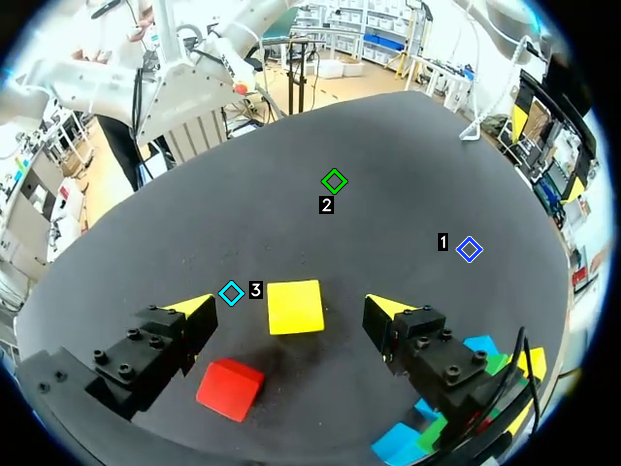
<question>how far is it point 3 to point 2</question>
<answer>Somewhere around 13.6cm.</answer>
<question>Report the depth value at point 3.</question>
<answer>Roughly 13.7cm from the viewpoint.</answer>
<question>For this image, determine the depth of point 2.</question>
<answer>19.3cm, roughly.</answer>
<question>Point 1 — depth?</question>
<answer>Around 15.5cm.</answer>
